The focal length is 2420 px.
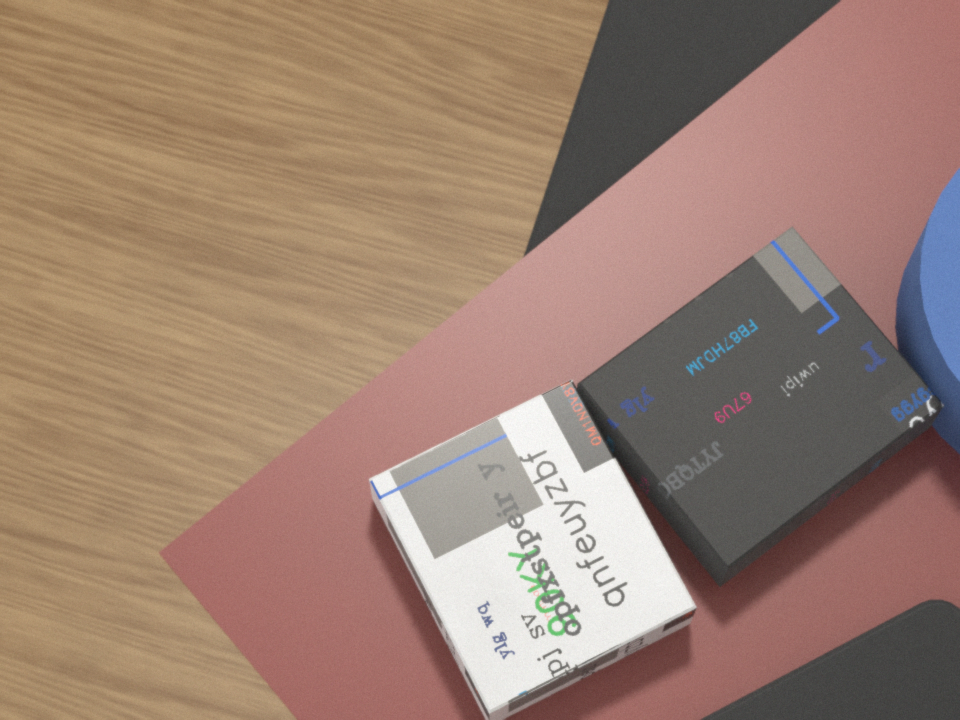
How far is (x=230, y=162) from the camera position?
5.617 ft

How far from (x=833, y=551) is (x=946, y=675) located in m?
0.05

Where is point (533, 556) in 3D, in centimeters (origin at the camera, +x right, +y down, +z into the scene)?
(1.6, 6.0, 74.2)

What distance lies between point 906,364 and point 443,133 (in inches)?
38.81

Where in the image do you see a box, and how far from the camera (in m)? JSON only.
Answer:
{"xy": [757, 405], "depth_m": 0.755}

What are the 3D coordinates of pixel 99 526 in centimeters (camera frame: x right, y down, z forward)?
(-25.6, 11.2, 163.3)

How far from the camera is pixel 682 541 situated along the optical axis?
0.77 metres

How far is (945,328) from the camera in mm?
740

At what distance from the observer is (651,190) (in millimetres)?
806

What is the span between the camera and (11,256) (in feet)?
5.55

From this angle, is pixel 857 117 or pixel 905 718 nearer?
pixel 905 718

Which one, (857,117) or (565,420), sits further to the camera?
(857,117)

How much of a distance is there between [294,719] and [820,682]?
0.89 m

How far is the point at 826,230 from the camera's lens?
801 millimetres

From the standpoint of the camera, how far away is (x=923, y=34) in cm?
82.2

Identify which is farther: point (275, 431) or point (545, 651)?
point (275, 431)

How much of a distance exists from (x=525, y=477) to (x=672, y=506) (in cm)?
4.6

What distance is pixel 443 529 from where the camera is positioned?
0.74 metres
